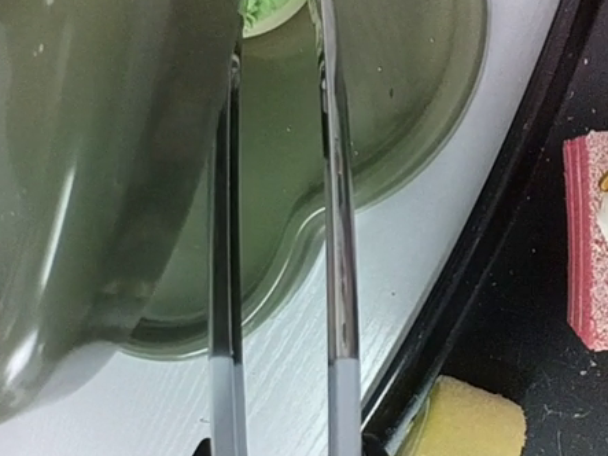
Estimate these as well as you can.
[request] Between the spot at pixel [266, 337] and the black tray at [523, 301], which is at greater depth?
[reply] the spot at pixel [266, 337]
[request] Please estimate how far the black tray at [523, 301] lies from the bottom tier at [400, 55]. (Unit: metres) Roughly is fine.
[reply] ~0.10 metres
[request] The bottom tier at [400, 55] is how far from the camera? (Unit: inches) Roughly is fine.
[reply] ~6 inches
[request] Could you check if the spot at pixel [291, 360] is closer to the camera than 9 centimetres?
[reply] nope
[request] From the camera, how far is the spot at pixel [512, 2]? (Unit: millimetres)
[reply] ~152 millimetres
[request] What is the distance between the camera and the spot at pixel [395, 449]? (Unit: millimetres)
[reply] ~179 millimetres
